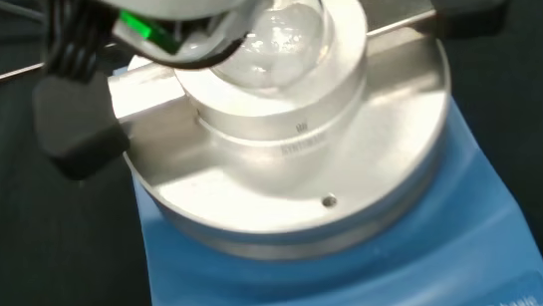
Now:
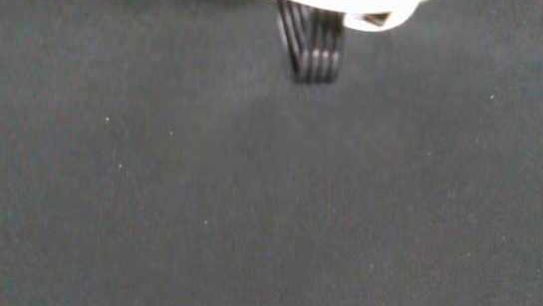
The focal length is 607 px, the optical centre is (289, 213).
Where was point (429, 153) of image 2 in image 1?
out of view
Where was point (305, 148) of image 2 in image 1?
out of view
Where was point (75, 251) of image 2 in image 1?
out of view
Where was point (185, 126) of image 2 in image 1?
out of view
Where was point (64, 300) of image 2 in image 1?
out of view
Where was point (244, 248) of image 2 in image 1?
out of view
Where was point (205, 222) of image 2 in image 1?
out of view
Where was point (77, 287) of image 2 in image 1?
out of view
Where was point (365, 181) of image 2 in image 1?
out of view
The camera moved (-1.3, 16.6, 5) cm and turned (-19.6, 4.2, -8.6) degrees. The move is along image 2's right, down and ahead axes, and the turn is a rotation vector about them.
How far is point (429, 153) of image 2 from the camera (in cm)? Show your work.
Same point in image 1: out of view, so can't triangulate
Depth ≈ 22.5 cm
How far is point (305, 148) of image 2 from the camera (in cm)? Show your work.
Same point in image 1: out of view, so can't triangulate
Depth ≈ 22.5 cm
